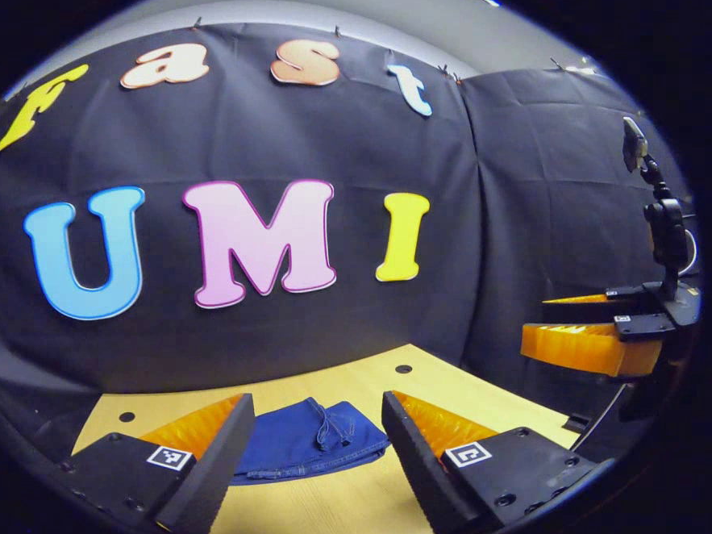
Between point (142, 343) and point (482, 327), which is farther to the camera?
point (482, 327)

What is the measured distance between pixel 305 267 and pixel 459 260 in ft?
1.790

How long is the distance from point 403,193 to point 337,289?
0.352 m

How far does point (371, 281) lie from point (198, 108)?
663 millimetres

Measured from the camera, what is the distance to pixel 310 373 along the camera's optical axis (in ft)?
2.245

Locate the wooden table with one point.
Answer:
(326, 516)

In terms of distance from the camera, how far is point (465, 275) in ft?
2.863

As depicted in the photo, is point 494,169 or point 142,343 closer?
point 142,343

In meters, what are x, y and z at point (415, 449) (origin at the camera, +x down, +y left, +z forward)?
(0.080, -0.027, 0.076)

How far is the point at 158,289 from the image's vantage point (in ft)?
1.382

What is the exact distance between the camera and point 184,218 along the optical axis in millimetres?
430

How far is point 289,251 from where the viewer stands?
55.5cm

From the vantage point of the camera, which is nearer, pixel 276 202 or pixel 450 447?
pixel 450 447

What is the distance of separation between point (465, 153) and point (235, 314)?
93.8 centimetres

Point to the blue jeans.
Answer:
[308,441]

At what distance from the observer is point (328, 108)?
544 millimetres

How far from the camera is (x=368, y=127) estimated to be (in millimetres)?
602

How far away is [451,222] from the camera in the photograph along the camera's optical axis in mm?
800

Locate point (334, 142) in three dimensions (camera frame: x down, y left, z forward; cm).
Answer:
(-34.9, 4.2, 56.7)
